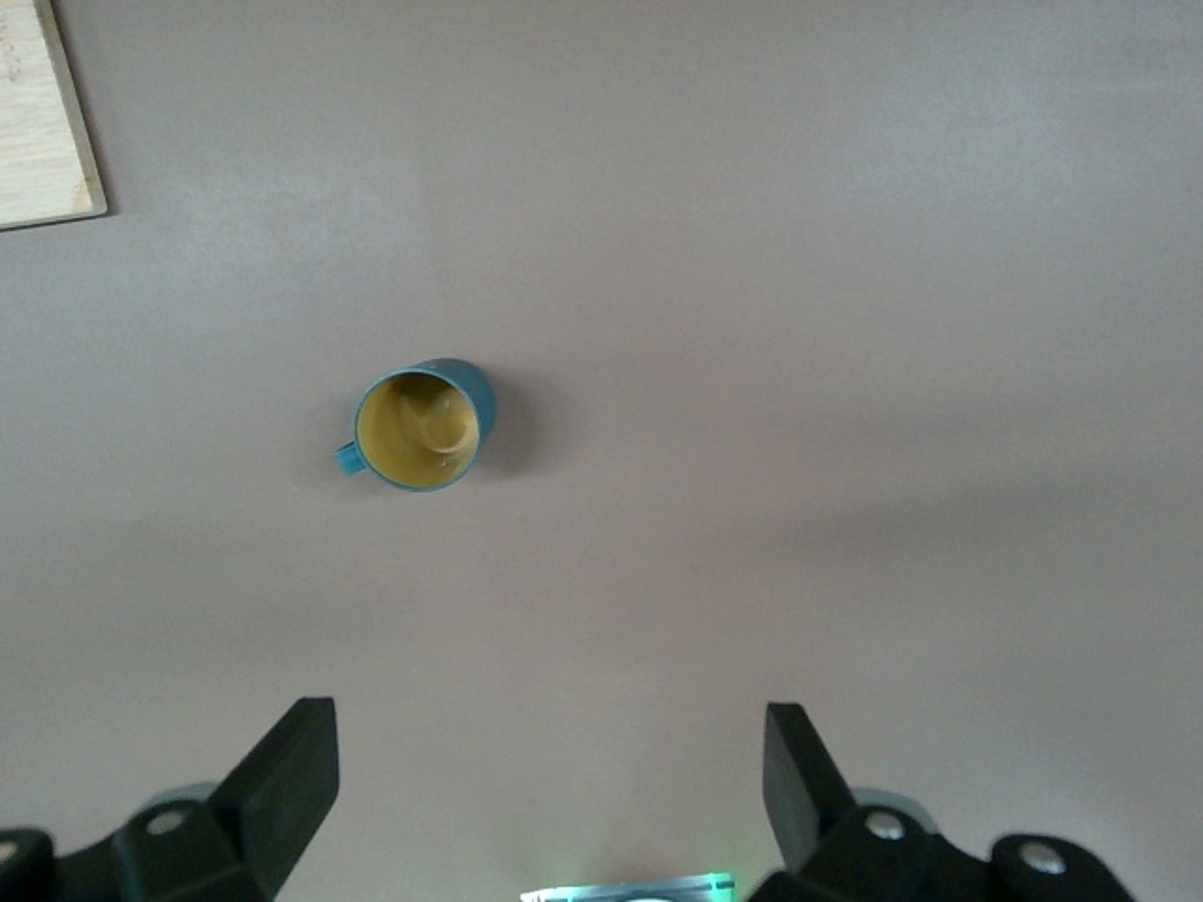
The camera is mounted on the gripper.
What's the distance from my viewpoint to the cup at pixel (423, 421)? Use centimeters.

56.0 cm from the camera.

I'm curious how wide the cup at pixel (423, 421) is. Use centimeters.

About 9.6 cm across.

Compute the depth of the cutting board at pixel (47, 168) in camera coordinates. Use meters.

Estimated at 0.515 m.

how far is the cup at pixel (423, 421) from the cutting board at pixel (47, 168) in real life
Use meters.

Straight line: 0.318 m.

